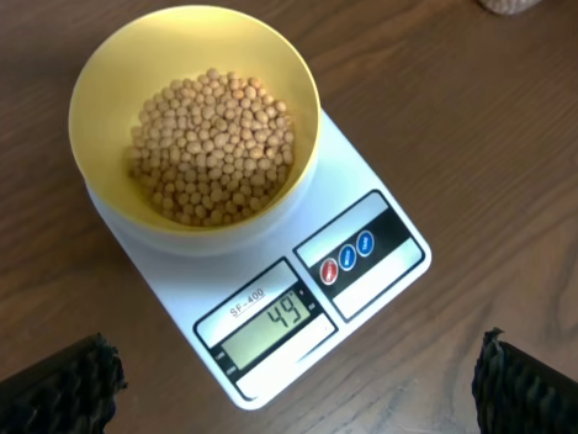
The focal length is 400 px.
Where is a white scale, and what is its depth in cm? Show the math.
Pixel: (266, 302)
Edges: (166, 308), (365, 161)
Size in pixels = √((365 - 166)² + (308 - 161)²) = 247 px
Actual size ≈ 15.1 cm
Distance from the camera = focal length × actual size / size in pixels = 400 × 15.1 / 247 = 24.5 cm
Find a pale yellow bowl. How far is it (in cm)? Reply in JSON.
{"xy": [187, 38], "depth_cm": 21.5}
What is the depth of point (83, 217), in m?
0.26
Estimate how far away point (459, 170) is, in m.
0.29
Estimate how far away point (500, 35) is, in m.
0.32
